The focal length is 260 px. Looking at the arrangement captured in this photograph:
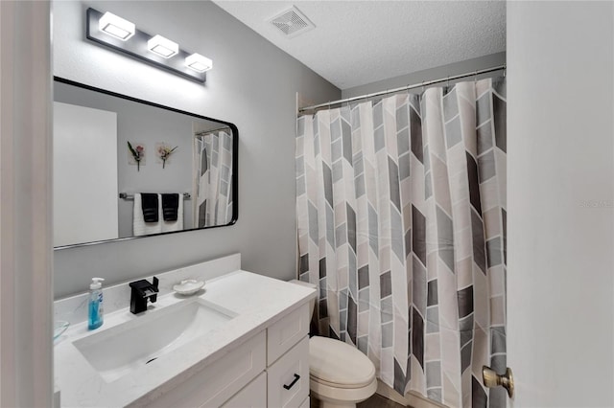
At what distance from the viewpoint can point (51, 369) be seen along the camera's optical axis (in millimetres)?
242

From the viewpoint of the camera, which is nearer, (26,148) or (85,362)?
(26,148)

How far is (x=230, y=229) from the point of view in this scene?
5.20 ft

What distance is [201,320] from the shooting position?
1.17m

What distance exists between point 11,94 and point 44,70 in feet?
0.13

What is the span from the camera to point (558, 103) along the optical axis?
30 centimetres

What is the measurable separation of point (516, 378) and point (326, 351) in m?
1.28

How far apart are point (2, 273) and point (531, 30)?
0.71 metres

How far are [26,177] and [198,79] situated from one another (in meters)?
1.37

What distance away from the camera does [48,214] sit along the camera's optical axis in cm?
23

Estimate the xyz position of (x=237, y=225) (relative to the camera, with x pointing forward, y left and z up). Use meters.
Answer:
(1.63, 0.43, -0.13)

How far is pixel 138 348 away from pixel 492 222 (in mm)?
1752

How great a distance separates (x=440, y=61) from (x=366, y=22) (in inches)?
33.8

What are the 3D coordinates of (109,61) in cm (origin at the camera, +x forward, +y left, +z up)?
(108, 82, 59)

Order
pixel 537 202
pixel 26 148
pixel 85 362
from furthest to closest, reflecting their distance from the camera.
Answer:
pixel 85 362, pixel 537 202, pixel 26 148

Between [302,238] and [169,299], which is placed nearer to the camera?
[169,299]

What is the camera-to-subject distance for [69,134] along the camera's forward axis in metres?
0.97

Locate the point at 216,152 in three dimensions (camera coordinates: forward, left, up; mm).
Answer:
(1480, 513, 291)

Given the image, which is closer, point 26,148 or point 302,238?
point 26,148

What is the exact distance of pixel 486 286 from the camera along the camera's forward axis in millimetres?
1414

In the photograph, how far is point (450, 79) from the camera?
4.84 ft

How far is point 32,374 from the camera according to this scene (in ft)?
0.72

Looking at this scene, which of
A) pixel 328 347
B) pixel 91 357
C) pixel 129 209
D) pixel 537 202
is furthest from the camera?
pixel 328 347
